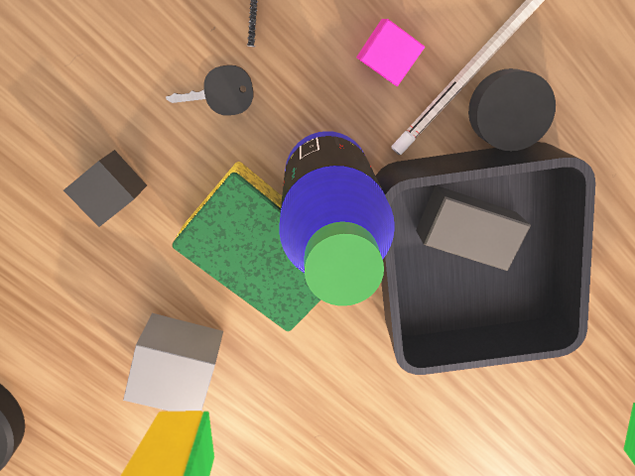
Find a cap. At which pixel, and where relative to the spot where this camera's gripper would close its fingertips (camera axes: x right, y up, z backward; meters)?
(512, 109), offset (0.091, 0.111, -0.202)

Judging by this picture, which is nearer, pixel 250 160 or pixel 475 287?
pixel 250 160

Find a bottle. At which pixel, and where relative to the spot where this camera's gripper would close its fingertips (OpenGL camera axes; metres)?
(334, 218), offset (-0.013, 0.046, -0.110)

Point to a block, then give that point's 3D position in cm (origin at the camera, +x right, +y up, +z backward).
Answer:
(390, 52), at (3.9, 9.9, -28.9)

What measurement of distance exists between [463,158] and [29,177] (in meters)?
0.263

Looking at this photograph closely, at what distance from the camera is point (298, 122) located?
1.069 feet

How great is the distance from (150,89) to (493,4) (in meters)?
0.201

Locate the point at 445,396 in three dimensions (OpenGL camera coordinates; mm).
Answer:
(95, -117, -403)

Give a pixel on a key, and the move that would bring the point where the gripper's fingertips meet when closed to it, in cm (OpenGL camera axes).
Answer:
(222,90), offset (-7.5, 12.3, -20.7)

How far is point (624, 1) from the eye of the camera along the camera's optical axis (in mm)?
307

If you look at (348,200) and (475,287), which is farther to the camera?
(475,287)

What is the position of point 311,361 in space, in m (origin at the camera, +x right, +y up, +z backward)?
(-0.005, -0.088, -0.388)

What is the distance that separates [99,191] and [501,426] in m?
0.331

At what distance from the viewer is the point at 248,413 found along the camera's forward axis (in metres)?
0.403

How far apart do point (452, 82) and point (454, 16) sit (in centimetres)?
3.6

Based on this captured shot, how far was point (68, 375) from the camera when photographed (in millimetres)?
387

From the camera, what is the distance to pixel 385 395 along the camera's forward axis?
1.316 ft

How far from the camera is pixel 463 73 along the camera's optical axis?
312 millimetres

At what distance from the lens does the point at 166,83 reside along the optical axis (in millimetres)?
316

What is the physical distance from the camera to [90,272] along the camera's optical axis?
358 mm

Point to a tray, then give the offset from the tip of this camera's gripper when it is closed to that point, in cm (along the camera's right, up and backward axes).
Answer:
(478, 297), offset (9.0, -0.2, -26.3)

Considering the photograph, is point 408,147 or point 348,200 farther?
point 408,147

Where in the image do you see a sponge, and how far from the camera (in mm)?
[247,247], 321 mm
